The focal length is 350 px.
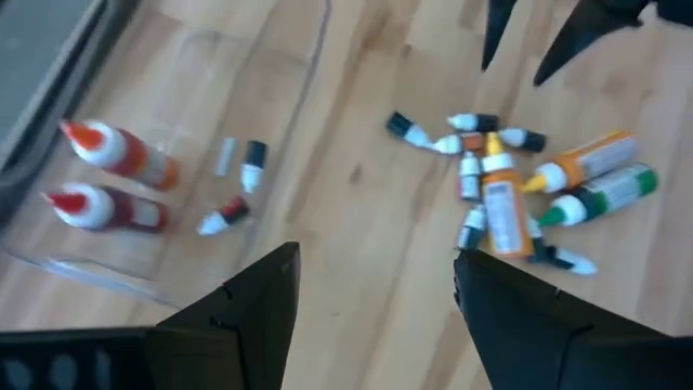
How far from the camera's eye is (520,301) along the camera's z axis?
0.07 m

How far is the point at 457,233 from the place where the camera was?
14.58 inches

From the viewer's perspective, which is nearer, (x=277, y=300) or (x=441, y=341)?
(x=277, y=300)

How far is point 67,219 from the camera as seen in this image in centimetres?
23.2

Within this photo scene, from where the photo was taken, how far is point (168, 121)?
1.209 feet

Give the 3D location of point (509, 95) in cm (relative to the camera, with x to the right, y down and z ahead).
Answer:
(18.7, -12.0, 40.8)

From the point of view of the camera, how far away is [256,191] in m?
0.36

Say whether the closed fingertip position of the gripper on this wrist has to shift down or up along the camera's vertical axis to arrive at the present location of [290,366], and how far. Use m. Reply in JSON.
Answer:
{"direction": "down", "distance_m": 0.140}

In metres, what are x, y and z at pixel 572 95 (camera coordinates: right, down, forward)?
(0.265, -0.122, 0.414)

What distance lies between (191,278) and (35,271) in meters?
0.15

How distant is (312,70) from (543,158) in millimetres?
280

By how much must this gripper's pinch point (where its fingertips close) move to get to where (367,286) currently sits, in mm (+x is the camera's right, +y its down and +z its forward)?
(8, 69, 242)

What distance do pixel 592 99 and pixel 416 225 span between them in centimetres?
26.9

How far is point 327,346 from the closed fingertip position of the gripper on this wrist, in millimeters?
260

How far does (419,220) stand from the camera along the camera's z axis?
1.216 ft

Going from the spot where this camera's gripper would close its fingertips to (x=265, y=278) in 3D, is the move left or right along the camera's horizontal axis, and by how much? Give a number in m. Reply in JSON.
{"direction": "left", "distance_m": 0.029}

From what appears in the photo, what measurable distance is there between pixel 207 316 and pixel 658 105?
1.808 ft

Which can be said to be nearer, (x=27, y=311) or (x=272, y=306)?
(x=272, y=306)

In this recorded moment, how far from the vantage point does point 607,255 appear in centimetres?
37.9

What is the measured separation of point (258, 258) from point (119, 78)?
0.25m

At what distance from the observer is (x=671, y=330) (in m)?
0.37

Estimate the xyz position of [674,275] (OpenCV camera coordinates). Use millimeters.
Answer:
(355, 85, 380)

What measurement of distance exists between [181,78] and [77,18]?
0.424 feet

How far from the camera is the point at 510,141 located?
39.0 cm

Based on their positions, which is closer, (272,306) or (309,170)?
(272,306)
